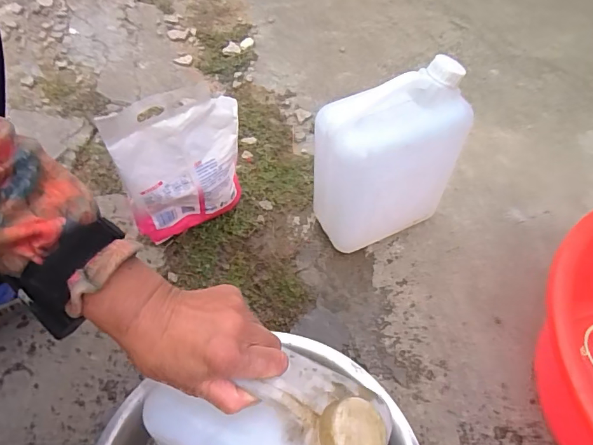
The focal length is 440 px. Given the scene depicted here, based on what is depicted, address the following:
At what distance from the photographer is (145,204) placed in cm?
58.7

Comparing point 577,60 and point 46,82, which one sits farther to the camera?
point 577,60

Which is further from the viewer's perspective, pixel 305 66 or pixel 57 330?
pixel 305 66

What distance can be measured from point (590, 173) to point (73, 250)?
2.890 feet

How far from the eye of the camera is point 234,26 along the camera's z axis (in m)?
1.024

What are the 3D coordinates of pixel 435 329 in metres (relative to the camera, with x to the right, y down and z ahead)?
(0.204, 0.157, 0.642)

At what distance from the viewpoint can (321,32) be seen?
1021 millimetres

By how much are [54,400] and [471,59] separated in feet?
3.330

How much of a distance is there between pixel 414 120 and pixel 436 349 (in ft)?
1.069

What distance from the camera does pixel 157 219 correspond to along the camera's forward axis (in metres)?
0.663

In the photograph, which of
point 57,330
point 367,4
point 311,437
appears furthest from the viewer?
point 367,4

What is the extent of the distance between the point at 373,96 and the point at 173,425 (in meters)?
0.416

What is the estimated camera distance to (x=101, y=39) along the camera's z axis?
0.968m

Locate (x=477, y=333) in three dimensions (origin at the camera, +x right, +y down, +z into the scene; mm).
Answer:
(263, 162, 637)

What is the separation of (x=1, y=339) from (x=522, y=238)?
80.2cm

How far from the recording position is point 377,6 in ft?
3.556

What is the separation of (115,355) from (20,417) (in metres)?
0.127

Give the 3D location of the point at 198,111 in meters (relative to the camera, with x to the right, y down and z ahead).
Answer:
(-0.124, -0.141, 0.556)

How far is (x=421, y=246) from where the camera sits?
0.720 meters

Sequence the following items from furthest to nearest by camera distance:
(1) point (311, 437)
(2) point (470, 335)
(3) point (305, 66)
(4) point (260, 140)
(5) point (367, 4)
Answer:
(5) point (367, 4), (3) point (305, 66), (4) point (260, 140), (2) point (470, 335), (1) point (311, 437)

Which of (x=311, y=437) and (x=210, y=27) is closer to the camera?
(x=311, y=437)

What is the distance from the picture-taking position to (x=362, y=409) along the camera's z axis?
0.303 metres

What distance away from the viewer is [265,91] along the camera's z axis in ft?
2.982
